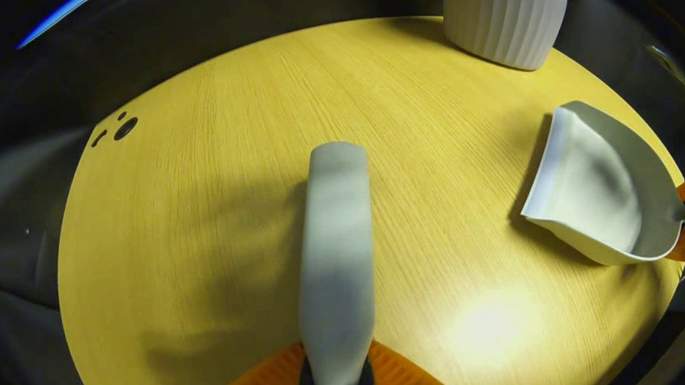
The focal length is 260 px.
Tell me if the wooden desktop at column 204, row 236 is beyond 4 in from the camera. (Y/N)

Y

Could you tell me how far apart the point at column 386, row 352 and the wooden desktop at column 204, row 236 really are, in inches? Leave out the unit.

7.0

Tell me which of the point at column 371, row 359 and the point at column 255, row 384 sits nearer to the lens.

point at column 255, row 384

For this image, determine the depth of the point at column 155, row 172. Use inches. Leave out the unit.

9.5

